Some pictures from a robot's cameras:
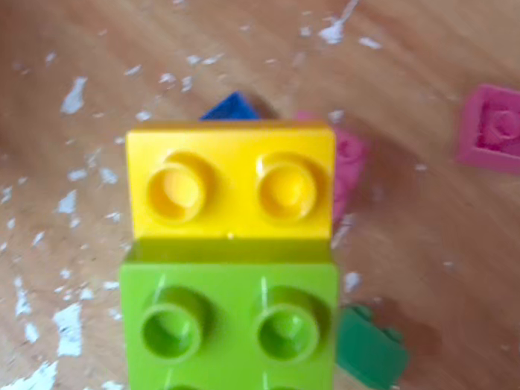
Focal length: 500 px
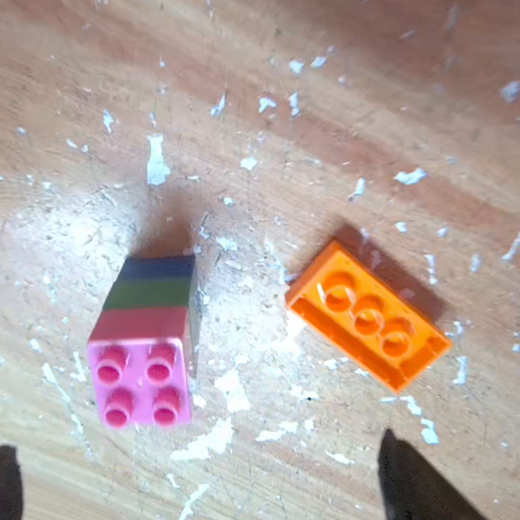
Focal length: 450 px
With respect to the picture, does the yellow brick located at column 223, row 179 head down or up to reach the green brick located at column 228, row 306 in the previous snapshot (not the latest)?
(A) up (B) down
(B)
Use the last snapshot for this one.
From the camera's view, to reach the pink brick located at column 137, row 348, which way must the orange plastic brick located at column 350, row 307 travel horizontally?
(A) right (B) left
(B)
